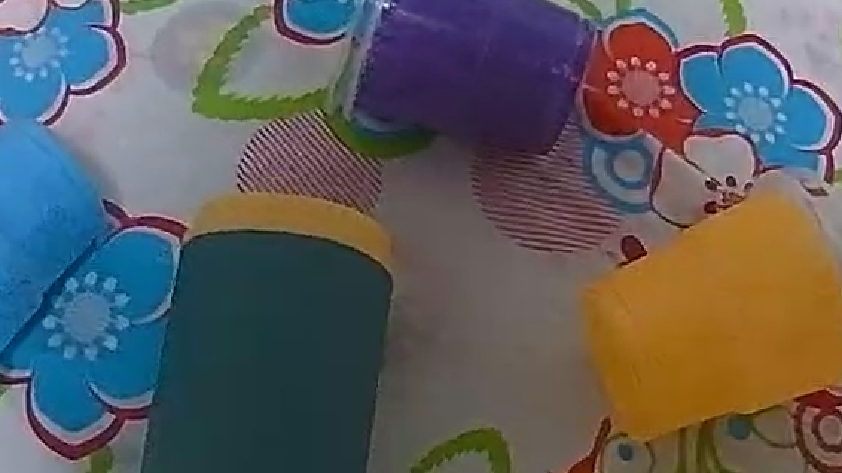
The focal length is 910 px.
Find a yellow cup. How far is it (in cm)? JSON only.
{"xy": [735, 314], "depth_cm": 25.7}
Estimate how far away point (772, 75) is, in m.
0.367
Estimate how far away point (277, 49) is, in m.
0.364
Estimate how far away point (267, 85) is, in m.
0.356
